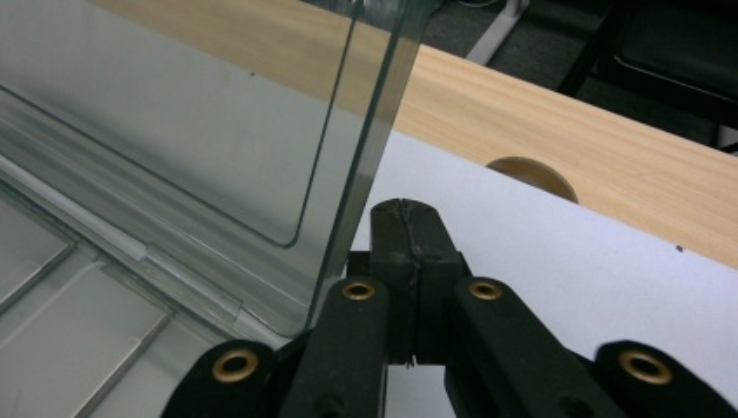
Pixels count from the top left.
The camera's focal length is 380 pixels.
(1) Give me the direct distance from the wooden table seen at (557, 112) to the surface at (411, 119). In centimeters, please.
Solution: 8.5 cm
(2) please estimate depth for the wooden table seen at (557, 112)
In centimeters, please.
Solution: 21.7 cm
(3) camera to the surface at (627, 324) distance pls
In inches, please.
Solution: 5.0 in
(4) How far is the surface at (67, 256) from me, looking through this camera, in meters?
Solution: 0.134 m
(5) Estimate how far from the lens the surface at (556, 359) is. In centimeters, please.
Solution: 5.3 cm
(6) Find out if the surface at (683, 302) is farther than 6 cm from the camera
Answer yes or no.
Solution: Yes
